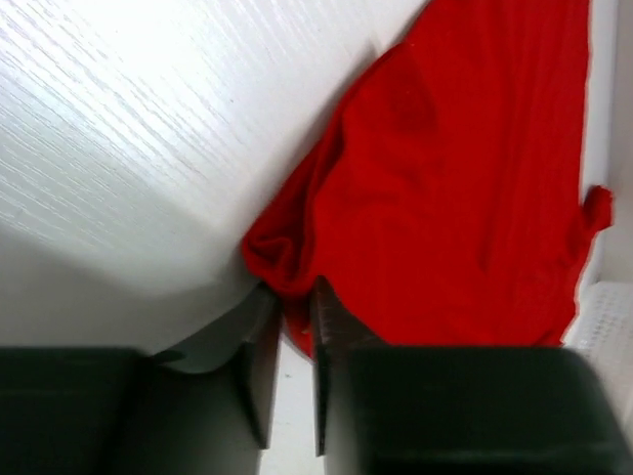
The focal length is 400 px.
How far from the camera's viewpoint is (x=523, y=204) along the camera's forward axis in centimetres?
31.2

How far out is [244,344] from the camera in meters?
0.082

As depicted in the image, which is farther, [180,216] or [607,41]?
[607,41]

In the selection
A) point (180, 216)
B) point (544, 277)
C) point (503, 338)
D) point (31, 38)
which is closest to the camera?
point (31, 38)

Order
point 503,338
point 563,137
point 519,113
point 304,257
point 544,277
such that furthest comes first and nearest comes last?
point 544,277 > point 503,338 > point 563,137 > point 519,113 > point 304,257

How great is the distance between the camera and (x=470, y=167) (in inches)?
9.29

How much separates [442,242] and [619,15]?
30.6 centimetres

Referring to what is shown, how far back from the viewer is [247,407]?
0.255 ft

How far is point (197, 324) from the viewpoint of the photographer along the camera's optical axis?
12.9 cm

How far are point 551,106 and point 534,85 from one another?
0.046 m

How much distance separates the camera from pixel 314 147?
144 mm

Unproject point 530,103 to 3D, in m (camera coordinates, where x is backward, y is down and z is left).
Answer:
(-0.266, -0.088, -0.141)

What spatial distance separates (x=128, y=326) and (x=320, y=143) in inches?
3.40

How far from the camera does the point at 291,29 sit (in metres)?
0.125

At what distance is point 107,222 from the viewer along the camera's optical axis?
3.96 inches

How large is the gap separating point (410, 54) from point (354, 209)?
6.5 centimetres

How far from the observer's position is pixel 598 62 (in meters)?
0.364

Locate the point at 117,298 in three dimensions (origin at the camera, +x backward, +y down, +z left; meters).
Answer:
(-0.108, 0.017, 0.054)

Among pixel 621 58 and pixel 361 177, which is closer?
pixel 361 177

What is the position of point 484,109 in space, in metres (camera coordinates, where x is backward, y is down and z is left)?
(-0.228, -0.073, -0.095)

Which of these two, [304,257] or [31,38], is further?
[304,257]

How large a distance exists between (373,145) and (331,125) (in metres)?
0.026

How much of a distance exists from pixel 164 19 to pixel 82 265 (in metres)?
0.064
